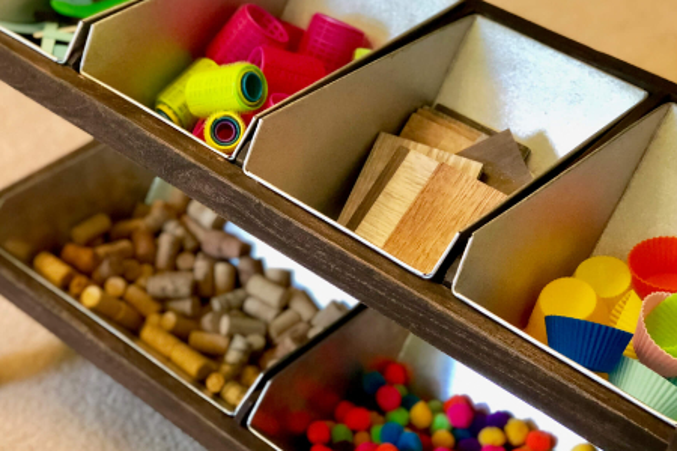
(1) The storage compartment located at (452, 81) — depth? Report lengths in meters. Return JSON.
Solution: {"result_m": 0.812}
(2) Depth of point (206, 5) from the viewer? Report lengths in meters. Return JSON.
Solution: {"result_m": 0.795}
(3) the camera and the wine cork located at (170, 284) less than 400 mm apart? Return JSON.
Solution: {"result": false}
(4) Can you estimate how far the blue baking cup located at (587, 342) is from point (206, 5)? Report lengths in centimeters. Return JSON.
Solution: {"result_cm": 40.1}
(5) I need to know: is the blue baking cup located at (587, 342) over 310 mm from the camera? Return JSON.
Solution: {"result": true}
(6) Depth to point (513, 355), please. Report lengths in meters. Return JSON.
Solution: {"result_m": 0.585}
